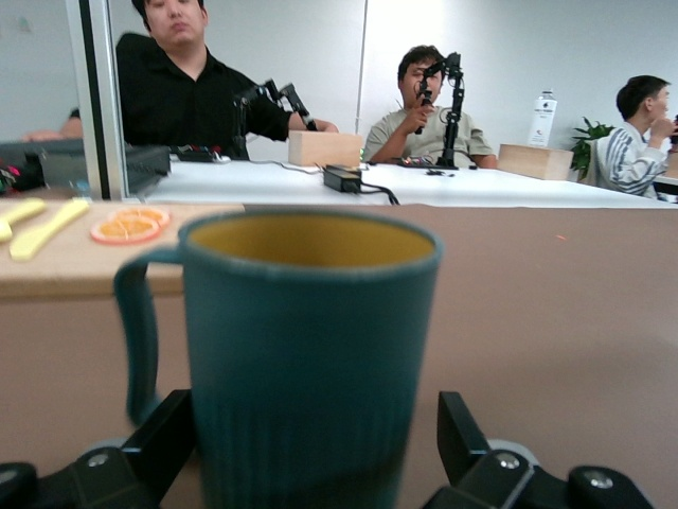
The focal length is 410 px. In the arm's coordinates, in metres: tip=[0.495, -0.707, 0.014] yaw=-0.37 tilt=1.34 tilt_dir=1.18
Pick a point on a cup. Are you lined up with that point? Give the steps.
Cup: pixel (307, 301)
Going straight down, the gripper lands at: (314, 450)
Error right in the picture ≈ -0.003 m
Error up in the picture ≈ -0.047 m (measured parallel to the ground, though from here the point appears above the landing spot)
Picture right, in the arm's axes = (cos(yaw), sin(yaw)) = (cos(-0.37), sin(-0.37)) = (0.932, -0.362)
Picture up, in the arm's axes = (-sin(yaw), cos(yaw)) = (0.362, 0.932)
Move = error right * picture right + error up * picture up = -0.003 * (0.932, -0.362) + (-0.047) * (0.362, 0.932) = (-0.020, -0.043) m
Target = tip + move = (0.495, -0.707) + (-0.020, -0.043) = (0.475, -0.750) m
Distance to move = sqrt((-0.020)^2 + (-0.043)^2) = 0.047 m
Lined up (within 0.02 m)? 0.047 >= 0.02, so no
